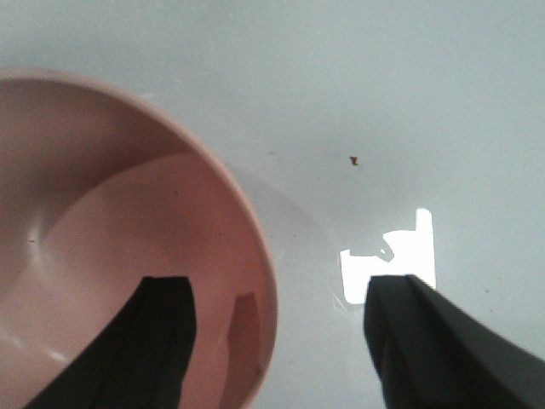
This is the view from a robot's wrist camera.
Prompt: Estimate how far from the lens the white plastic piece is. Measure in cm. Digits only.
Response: 17.7

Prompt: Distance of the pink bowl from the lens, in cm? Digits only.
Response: 16.6

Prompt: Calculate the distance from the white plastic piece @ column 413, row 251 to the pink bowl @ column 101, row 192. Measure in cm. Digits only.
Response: 12.9

